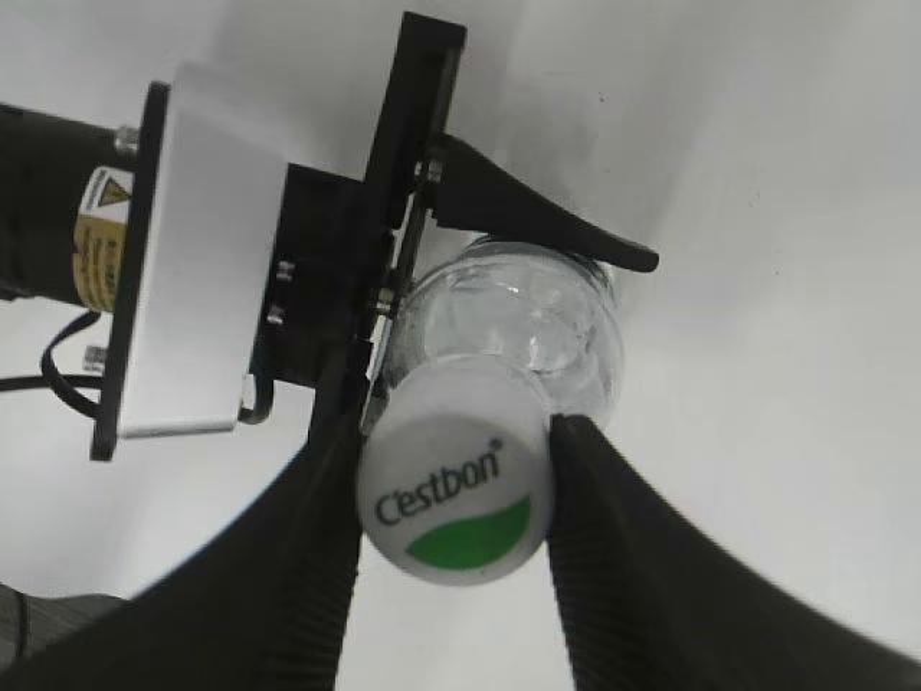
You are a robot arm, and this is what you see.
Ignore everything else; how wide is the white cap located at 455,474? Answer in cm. It's about 2.7 centimetres across.
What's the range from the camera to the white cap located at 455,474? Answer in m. Estimated at 0.098 metres.
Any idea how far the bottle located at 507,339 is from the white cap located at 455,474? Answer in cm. ~6.5 centimetres
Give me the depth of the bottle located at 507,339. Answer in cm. Depth: 15.9 centimetres.
